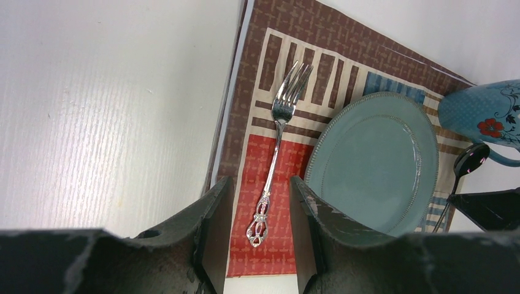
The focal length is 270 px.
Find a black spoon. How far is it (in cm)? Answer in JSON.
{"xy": [470, 159], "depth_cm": 37.6}
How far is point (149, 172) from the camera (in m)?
0.24
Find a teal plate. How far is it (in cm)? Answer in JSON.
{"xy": [371, 173], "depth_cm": 34.2}
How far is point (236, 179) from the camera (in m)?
0.28
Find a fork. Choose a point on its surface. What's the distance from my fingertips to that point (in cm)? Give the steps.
Where the fingertips would meet: at (260, 181), depth ≈ 14.9 cm
Fork: at (289, 92), depth ≈ 28.4 cm
Ahead = object depth − fingertip depth = 28.4 − 14.9 = 13.5 cm
Right of the fingertips ≈ 2.9 cm
Down from the fingertips ≈ -7.8 cm
Total distance = √(ahead² + right² + down²) = √(13.5² + 2.9² + (-7.8)²) = 15.9 cm
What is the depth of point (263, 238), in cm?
30.0
